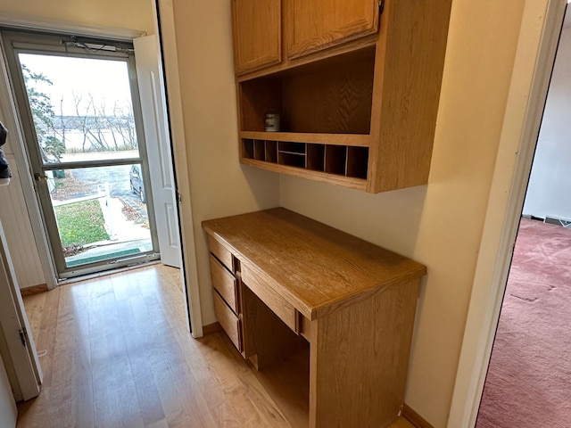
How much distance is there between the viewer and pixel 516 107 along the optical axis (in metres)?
0.93

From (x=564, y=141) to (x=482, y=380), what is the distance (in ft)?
13.9

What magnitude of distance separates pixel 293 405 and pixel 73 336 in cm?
163

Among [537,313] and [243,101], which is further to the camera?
[537,313]

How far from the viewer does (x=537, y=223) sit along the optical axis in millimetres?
4191

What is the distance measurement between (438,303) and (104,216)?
308 centimetres

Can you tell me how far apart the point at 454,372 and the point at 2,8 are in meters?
3.57

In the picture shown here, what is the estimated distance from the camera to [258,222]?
6.48 ft

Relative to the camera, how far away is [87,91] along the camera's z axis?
8.93ft

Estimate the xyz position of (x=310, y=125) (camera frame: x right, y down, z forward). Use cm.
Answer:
(15, -51, 179)

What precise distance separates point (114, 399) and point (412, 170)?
1.88 metres

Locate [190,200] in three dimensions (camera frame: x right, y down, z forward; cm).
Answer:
(-59, -9, 192)

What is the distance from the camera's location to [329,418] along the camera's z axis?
1246 mm

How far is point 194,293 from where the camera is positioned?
6.75 ft

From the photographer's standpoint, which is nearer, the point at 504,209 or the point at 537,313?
the point at 504,209

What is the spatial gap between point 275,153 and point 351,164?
688mm

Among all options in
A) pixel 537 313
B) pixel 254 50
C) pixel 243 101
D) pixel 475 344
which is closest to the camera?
pixel 475 344

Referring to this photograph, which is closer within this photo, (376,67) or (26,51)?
(376,67)

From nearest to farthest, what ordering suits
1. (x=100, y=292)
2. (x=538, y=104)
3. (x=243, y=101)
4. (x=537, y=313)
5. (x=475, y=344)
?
(x=538, y=104) → (x=475, y=344) → (x=243, y=101) → (x=537, y=313) → (x=100, y=292)

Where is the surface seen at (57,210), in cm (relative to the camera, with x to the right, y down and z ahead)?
(-208, -3, 283)

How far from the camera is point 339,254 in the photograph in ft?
4.81

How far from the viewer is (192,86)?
5.84 feet

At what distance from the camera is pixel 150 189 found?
3.17 metres
